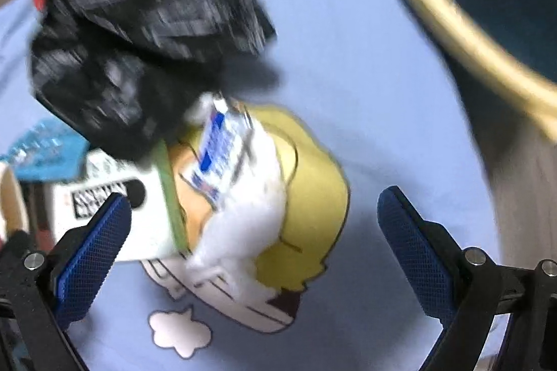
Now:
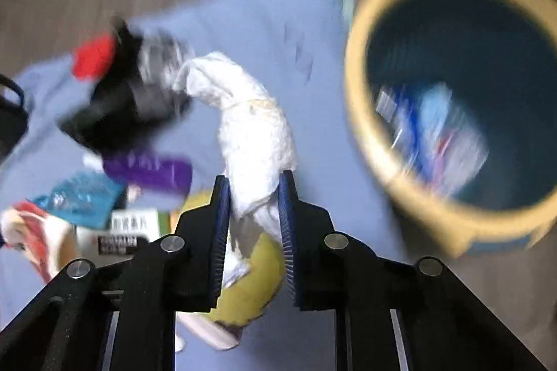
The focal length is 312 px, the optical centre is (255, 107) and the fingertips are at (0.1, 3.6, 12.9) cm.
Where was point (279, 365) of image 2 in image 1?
[343, 344]
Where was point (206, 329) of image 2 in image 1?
[244, 303]
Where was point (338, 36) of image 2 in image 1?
out of view
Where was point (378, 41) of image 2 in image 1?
out of view
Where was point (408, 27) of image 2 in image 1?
out of view
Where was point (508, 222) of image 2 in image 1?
out of view
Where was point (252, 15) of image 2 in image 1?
out of view
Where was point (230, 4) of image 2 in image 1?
out of view
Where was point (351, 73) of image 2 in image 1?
out of view
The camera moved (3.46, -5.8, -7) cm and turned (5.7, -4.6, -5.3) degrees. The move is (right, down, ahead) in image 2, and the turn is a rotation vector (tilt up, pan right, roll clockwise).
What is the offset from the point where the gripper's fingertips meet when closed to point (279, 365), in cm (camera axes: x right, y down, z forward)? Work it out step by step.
In image 1: (343, 344)
Lens distortion: too large to triangulate
Depth by eye: about 18.4 cm
Right of the camera: about 1.9 cm
Down from the camera: about 20.5 cm
Offset = (right, down, depth) - fingertips = (1.9, 20.5, 18.4) - (0.1, 3.6, 12.9) = (1.8, 16.9, 5.5) cm
Between the fingers? no
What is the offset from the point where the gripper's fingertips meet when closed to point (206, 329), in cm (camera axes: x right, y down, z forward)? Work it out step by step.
In image 1: (244, 303)
Lens distortion: too large to triangulate
Depth by eye: about 21.2 cm
Right of the camera: about -4.2 cm
Down from the camera: about 18.8 cm
Offset = (right, down, depth) - fingertips = (-4.2, 18.8, 21.2) - (0.1, 3.6, 12.9) = (-4.3, 15.2, 8.3) cm
Between the fingers? no
